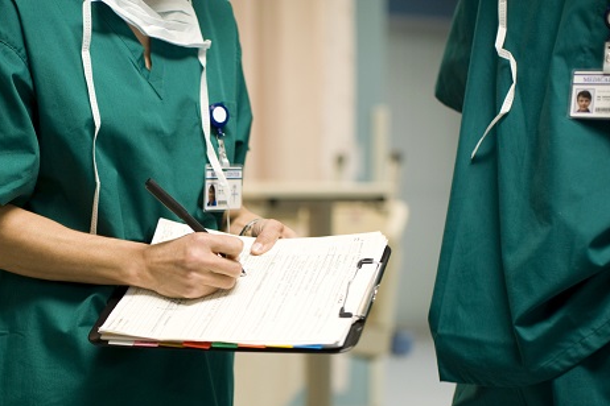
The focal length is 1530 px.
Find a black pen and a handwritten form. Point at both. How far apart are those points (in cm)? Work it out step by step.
Black pen: pixel (177, 208), depth ≈ 162.9 cm
Handwritten form: pixel (263, 295), depth ≈ 161.2 cm
Offset in the image plane ≈ 12.9 cm
Depth offset = 162.9 - 161.2 = 1.7 cm
Straight-line distance = √(offset in the image plane² + depth offset²) = √(12.9² + 1.7²) = 13.0 cm
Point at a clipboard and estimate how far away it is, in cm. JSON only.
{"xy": [250, 348], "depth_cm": 150.9}
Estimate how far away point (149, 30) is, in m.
1.677
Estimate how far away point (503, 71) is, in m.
1.613
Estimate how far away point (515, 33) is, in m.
1.617
